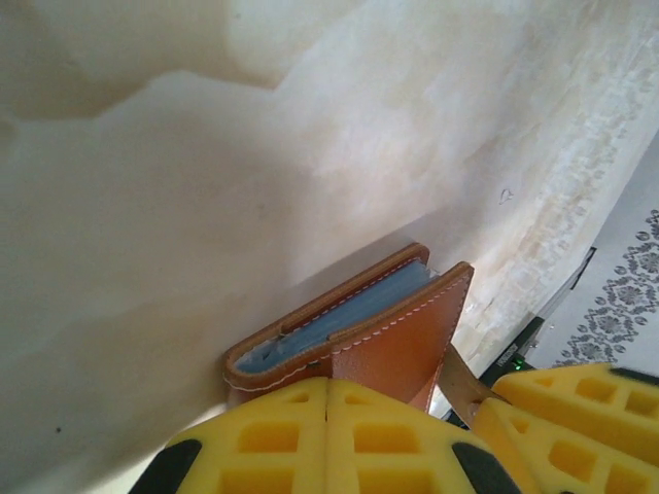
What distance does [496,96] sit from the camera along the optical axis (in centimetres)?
11.8

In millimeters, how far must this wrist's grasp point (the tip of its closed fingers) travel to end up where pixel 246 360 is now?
22

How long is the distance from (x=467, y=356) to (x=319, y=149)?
24.7cm

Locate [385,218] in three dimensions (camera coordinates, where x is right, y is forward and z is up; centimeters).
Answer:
(1.6, 10.5, 0.8)

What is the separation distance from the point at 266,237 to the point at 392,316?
4.3 cm

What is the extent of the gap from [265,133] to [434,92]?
4.9 cm

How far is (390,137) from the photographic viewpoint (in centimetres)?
9.0

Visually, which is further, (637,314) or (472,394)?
(637,314)

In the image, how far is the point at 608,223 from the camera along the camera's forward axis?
0.565 m

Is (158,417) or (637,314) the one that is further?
(637,314)

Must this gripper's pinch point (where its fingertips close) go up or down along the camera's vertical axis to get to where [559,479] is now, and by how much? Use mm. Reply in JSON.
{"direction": "down", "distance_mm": 22}

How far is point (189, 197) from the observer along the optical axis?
60mm

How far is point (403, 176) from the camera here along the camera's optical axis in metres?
0.102

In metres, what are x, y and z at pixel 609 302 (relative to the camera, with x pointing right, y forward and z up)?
(0.428, 0.599, -0.077)

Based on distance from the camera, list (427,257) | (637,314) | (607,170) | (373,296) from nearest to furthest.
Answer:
(373,296) → (427,257) → (607,170) → (637,314)

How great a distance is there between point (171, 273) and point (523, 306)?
35.7cm

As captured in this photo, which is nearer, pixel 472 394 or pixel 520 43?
pixel 520 43

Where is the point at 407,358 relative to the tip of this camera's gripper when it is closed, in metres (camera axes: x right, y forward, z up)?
(0.024, 0.023, 0.003)

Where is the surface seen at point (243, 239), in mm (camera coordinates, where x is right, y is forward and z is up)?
(-14, 72, 2)

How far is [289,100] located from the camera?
65mm

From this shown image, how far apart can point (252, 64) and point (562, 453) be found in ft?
0.401

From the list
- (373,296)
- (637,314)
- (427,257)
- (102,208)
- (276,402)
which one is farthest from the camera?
(637,314)

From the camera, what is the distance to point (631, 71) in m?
0.224

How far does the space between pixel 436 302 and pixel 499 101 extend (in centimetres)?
6.4

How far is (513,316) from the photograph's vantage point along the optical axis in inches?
13.31

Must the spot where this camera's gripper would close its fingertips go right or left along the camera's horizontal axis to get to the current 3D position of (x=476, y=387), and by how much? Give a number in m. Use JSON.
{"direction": "right", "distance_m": 0.050}

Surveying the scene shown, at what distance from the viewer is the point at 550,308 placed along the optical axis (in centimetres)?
51.1
